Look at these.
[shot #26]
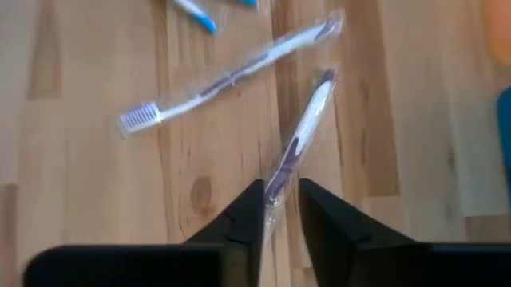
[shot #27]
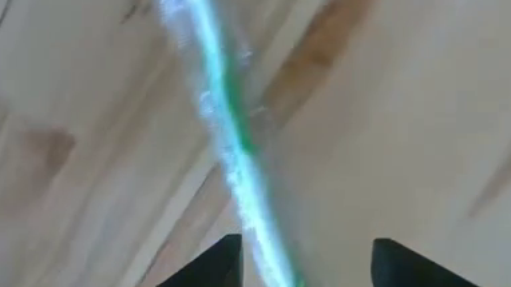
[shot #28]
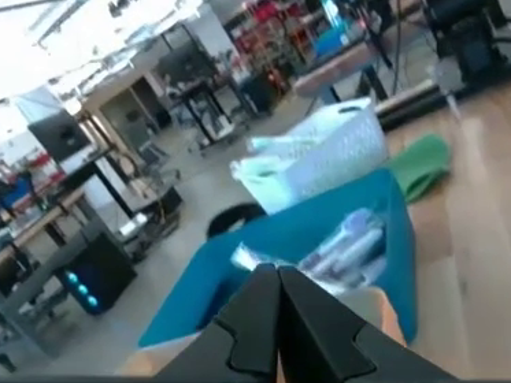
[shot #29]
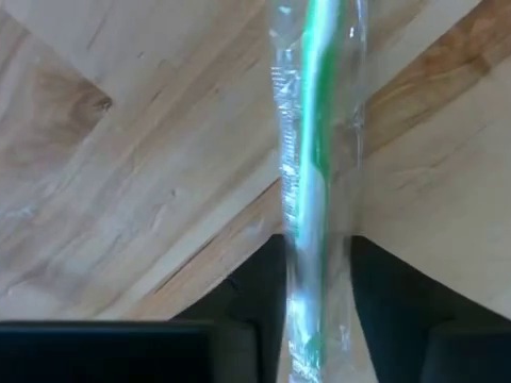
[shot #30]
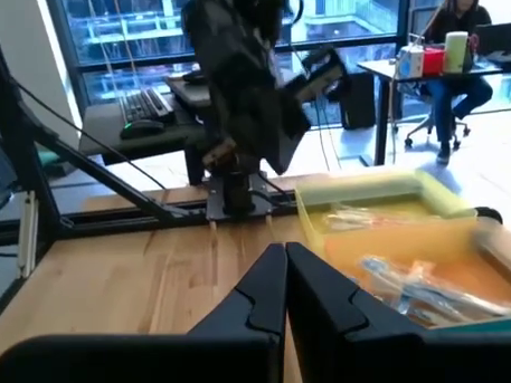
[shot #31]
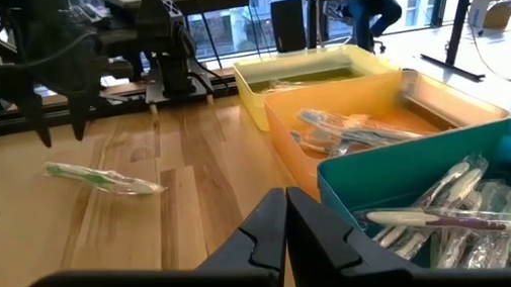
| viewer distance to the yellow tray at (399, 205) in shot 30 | 692 millimetres |
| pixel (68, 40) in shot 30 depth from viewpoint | 3219 millimetres |
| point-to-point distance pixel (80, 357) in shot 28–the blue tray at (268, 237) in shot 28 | 3005 millimetres |
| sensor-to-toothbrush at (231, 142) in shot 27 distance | 160 millimetres |
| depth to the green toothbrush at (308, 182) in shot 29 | 87 millimetres |
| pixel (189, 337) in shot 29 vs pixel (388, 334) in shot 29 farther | Pixel (388, 334) in shot 29 |
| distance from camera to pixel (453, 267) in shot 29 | 105 millimetres |
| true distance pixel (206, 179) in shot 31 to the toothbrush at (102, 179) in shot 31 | 134 millimetres |
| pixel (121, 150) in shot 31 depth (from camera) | 502 millimetres |
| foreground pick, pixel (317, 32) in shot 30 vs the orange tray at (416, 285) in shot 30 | The orange tray at (416, 285) in shot 30 |
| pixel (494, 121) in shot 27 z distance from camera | 181 millimetres |
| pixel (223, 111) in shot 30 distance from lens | 366 millimetres |
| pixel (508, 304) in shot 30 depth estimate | 420 millimetres |
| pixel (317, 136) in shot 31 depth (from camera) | 454 millimetres |
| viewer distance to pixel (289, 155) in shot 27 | 165 millimetres |
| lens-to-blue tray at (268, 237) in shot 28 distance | 519 millimetres |
